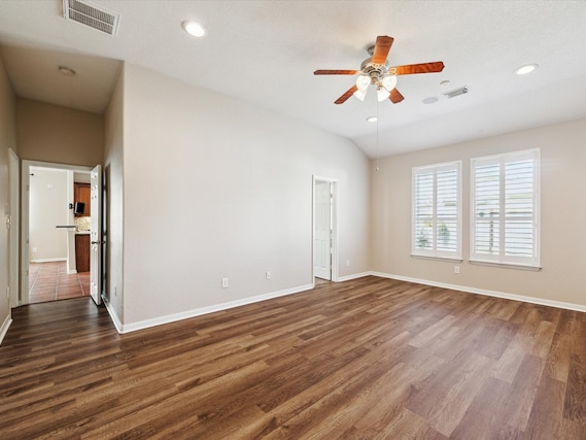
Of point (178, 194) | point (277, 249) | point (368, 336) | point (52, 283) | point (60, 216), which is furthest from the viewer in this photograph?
point (60, 216)

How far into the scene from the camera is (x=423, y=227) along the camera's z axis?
5597 millimetres

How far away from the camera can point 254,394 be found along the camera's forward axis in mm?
2042

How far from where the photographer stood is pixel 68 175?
7.75 m

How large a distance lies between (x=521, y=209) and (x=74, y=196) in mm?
10730

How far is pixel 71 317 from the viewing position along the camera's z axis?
3712mm

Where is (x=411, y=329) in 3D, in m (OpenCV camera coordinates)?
(1.45, 1.33, 3.22)

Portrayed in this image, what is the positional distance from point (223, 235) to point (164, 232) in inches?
31.7

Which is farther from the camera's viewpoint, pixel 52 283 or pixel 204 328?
pixel 52 283

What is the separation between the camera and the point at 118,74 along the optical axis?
3434mm

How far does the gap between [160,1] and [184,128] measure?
4.96 feet

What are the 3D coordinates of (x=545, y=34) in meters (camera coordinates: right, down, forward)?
(2.39, -1.75, 2.43)

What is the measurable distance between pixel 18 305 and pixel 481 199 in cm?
774

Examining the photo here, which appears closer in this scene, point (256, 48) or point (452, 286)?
point (256, 48)

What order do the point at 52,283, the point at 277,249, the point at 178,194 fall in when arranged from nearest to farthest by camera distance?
the point at 178,194 < the point at 277,249 < the point at 52,283

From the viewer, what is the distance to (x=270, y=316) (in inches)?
144

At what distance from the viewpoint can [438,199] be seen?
536 centimetres

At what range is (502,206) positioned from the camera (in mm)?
4505

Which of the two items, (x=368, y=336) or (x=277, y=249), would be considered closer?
(x=368, y=336)

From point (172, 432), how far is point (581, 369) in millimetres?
3372

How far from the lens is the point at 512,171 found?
4426 millimetres

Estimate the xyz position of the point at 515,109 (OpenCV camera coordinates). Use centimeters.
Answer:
(339, -167, 394)

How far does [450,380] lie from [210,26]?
379 cm
